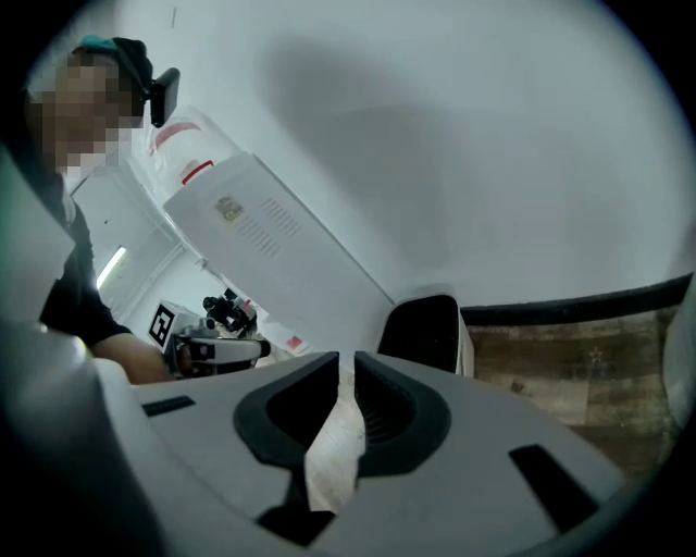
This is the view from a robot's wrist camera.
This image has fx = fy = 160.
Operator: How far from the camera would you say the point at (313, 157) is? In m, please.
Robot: The camera is 0.31 m from the point at (313, 157).
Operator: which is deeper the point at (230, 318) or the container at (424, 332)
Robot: I'd go with the point at (230, 318).
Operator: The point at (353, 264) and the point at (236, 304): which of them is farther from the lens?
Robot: The point at (236, 304).
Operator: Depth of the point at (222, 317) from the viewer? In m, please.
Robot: It's roughly 2.88 m from the lens.
